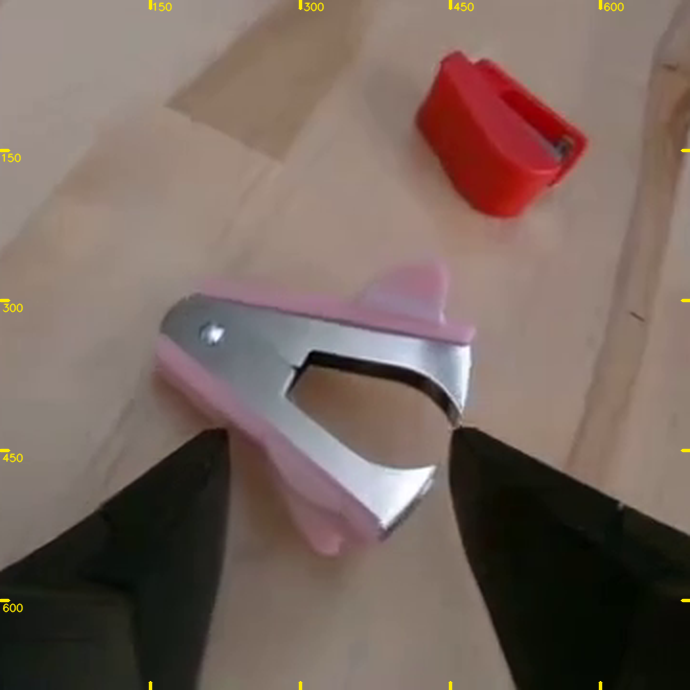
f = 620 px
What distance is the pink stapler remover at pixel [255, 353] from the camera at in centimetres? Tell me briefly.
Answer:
11.0 cm or so.
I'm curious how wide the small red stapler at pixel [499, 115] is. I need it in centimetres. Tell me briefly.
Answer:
That'd be about 3.7 cm.
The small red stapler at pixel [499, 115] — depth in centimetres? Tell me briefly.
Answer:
Estimated at 14.1 cm.
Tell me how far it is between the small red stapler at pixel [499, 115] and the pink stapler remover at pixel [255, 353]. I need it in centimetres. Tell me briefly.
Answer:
My estimate is 8.2 cm.
